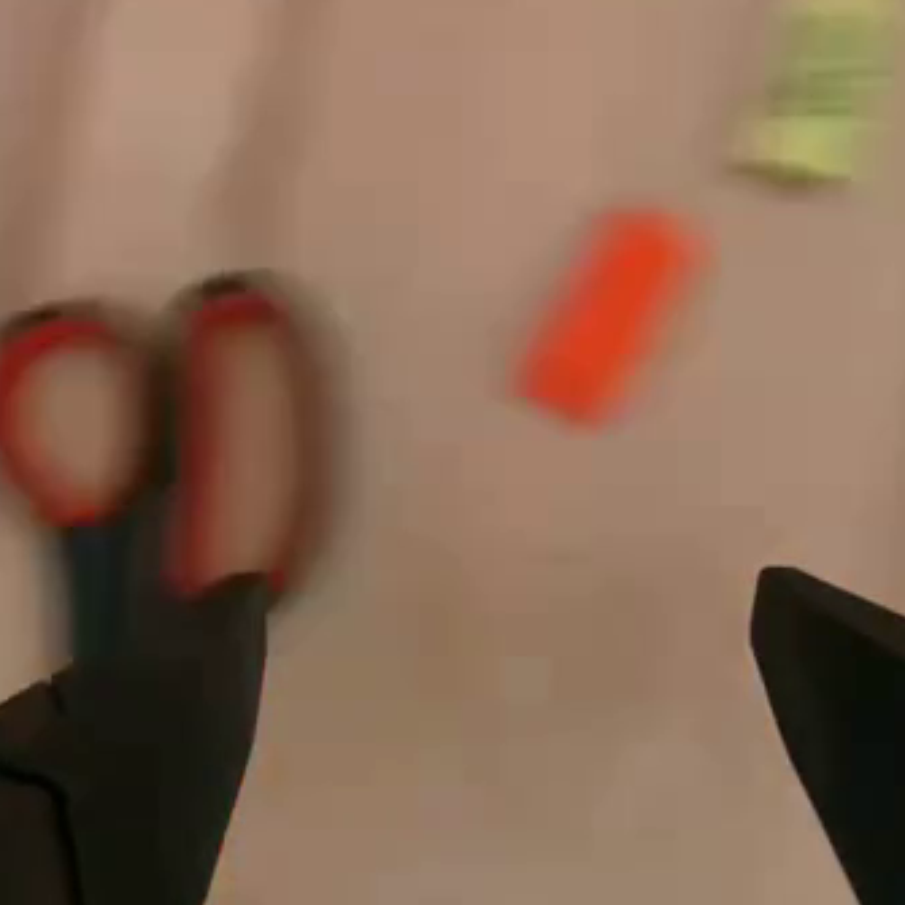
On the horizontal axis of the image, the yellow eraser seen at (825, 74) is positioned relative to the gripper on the right.
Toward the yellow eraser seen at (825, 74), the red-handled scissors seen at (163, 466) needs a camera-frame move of 14 cm right, 9 cm up and 0 cm forward.
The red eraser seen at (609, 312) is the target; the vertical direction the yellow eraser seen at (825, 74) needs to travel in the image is down.
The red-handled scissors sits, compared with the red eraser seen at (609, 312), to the left in the photo.
